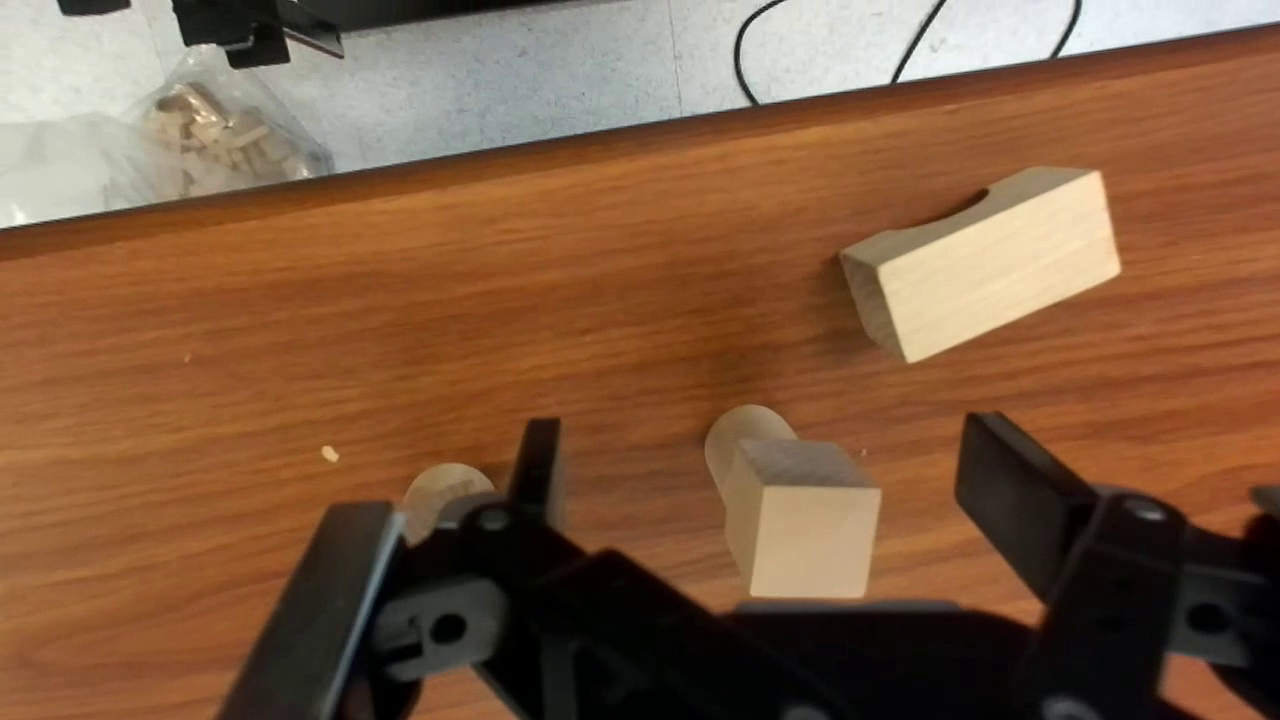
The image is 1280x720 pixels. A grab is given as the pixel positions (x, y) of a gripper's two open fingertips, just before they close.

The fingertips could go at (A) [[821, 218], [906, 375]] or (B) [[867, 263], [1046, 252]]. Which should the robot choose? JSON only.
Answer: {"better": "A", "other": "too_narrow"}

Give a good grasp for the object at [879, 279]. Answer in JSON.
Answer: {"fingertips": [[931, 171], [982, 338]]}

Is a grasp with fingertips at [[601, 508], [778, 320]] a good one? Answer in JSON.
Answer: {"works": false, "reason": "slips"}

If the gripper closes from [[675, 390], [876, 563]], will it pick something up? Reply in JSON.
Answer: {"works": true}

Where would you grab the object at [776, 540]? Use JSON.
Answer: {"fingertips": [[701, 576], [867, 392]]}

